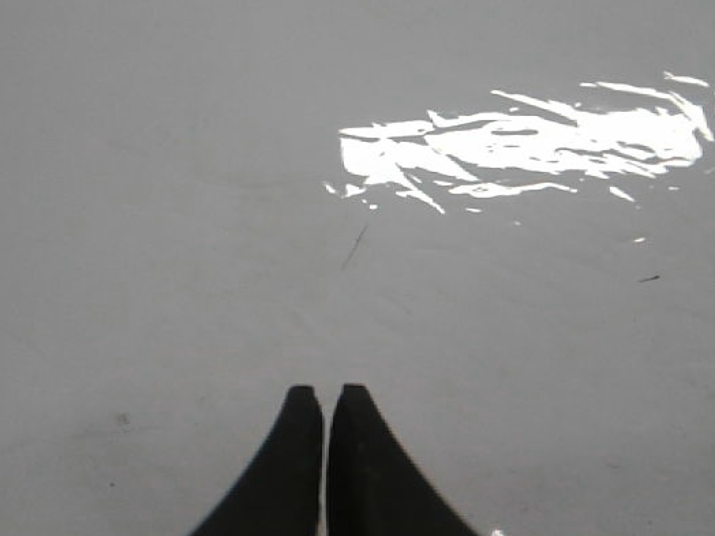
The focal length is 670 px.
[request] What's the camera's distance to the point at [26, 33] in cm?
[reply] 22.6
[request] Between the point at [302, 454] and the point at [661, 518], what's closest to the camera?
[reply] point at [302, 454]
[request] What's the depth of the point at [435, 411] in this frame in cm?
[reply] 18.7
[request] Tell me if the point at [583, 207] is nearer to the camera than 40 centimeters. Return a boolean.
[reply] true
[request] Could you tell me how far apart the point at [26, 33] and the point at [661, 518] really are in cm?
[reply] 24.4
